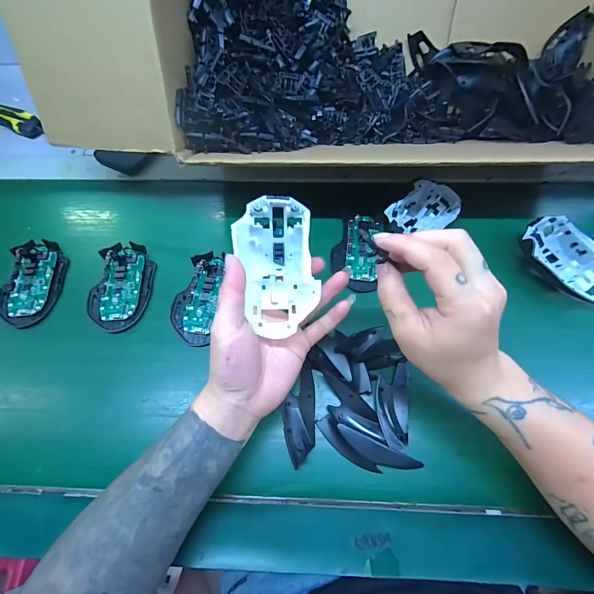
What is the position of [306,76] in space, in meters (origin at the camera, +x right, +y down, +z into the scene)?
(0.012, -0.277, 0.400)

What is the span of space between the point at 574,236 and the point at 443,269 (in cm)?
29.4

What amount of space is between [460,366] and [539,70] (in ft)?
1.410

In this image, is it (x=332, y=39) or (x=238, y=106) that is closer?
(x=238, y=106)

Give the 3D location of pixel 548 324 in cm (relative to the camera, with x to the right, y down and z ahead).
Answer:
(29.1, 3.2, 36.8)

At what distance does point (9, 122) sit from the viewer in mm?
524

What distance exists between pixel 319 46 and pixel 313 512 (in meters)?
0.526

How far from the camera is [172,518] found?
0.788 feet

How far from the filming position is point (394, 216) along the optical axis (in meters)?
0.389

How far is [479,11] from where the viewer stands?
0.412m

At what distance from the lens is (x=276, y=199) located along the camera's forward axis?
268mm

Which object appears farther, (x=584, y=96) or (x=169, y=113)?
(x=584, y=96)

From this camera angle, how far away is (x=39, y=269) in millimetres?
408

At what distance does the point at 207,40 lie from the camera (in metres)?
0.348

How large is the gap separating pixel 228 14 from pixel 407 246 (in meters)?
0.331

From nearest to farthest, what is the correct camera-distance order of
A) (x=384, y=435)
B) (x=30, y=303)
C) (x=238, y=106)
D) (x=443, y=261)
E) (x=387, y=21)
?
(x=443, y=261), (x=384, y=435), (x=238, y=106), (x=30, y=303), (x=387, y=21)

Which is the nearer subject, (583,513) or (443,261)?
(443,261)

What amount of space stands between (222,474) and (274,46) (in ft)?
1.484

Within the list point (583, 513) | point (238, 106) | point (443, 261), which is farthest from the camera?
point (238, 106)

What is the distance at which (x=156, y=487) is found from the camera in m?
0.239

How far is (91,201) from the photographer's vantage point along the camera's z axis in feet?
1.526

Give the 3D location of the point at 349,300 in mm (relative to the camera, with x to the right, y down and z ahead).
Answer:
(47, 3, 284)

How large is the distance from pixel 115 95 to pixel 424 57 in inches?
15.63
